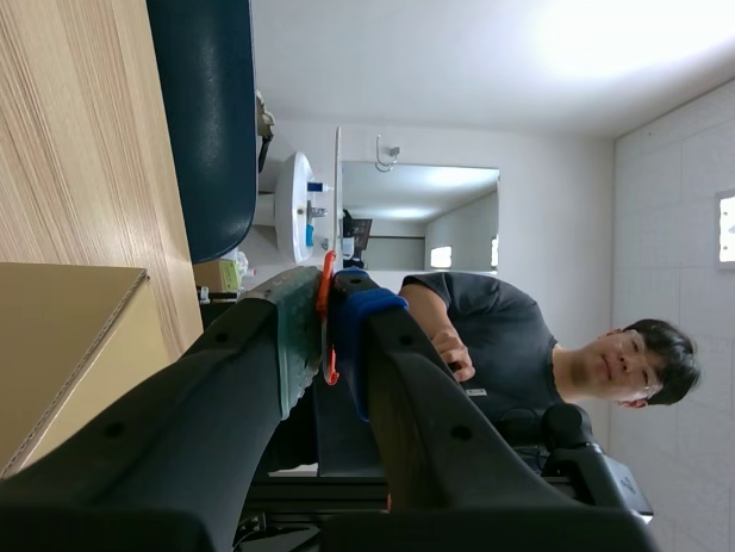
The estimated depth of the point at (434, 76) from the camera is 217.7 cm.
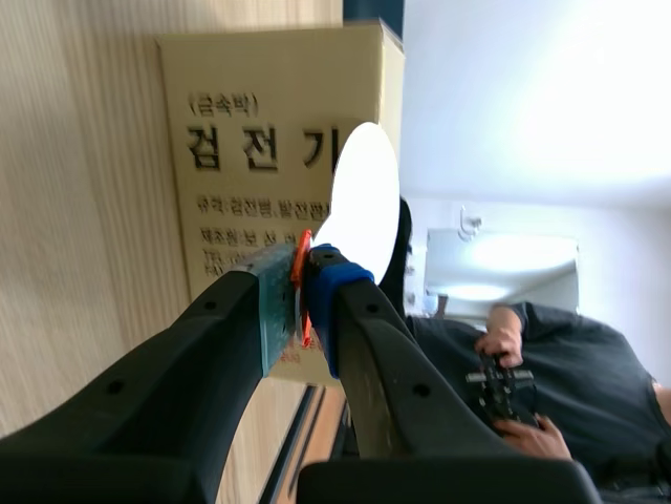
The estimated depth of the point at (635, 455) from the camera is 87.6 cm.
